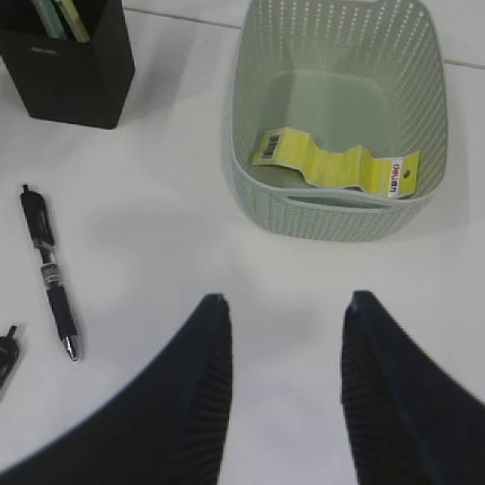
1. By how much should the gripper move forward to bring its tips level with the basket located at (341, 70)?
42.4 centimeters
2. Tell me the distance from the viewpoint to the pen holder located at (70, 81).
42.6 centimeters
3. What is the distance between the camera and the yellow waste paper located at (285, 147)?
45.5 centimeters
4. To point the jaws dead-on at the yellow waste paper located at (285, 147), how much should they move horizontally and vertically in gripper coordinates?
right: 0.7 centimeters, down: 8.1 centimeters
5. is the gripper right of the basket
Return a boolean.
false
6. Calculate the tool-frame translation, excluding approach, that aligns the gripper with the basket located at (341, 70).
right: 6.1 centimeters, down: 3.9 centimeters
